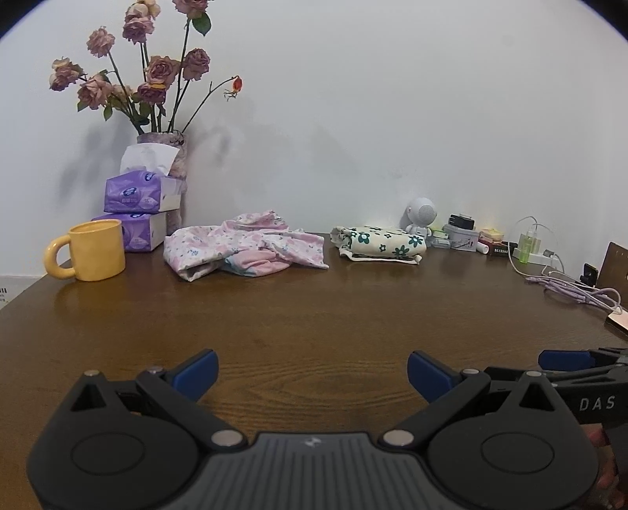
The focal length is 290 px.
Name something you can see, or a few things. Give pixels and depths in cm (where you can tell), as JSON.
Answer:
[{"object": "pink floral garment", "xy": [247, 245], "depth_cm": 45.4}, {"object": "yellow mug", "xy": [92, 255], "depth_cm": 33.6}, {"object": "wooden table", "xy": [314, 314], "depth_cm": 33.7}, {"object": "lilac cable", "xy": [580, 292]}]

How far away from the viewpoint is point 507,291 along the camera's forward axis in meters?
0.485

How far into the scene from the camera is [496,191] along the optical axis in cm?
82.8

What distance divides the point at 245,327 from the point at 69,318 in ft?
0.720

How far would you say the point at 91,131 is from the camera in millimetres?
553

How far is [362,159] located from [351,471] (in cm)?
78.6

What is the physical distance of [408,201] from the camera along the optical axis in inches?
31.26

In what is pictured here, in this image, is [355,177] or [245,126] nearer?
[245,126]

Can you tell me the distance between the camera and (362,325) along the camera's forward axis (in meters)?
0.323

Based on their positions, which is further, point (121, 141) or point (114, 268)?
point (121, 141)

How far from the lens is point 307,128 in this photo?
67.6 cm

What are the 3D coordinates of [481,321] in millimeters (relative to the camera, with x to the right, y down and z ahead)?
(233, 52, 354)

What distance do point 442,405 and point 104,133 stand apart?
2.971 ft

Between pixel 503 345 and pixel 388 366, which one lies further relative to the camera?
pixel 503 345

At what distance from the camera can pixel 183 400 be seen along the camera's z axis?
73mm

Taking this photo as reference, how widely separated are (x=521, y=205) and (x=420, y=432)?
1.150m

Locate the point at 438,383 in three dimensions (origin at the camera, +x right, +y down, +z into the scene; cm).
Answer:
(5.1, 4.1, 10.7)

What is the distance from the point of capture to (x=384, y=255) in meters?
0.561
